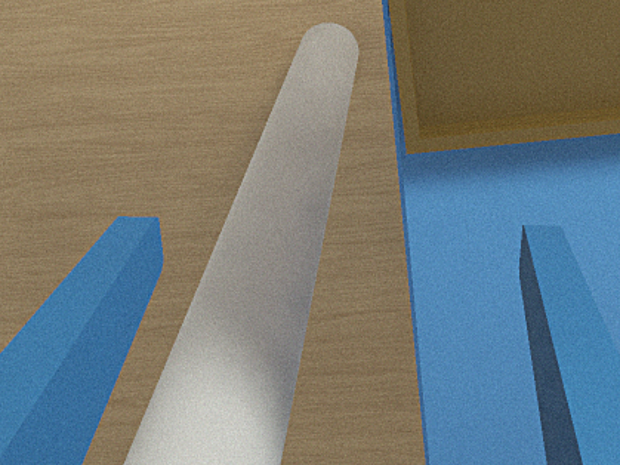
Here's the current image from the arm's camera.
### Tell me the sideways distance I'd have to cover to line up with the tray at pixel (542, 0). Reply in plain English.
Compared with the fingertips, the tray sits off to the side by 0.060 m to the right.

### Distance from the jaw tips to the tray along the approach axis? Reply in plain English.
Along the gripper's pointing direction, the tray lies ahead of the fingertips by 0.184 m.

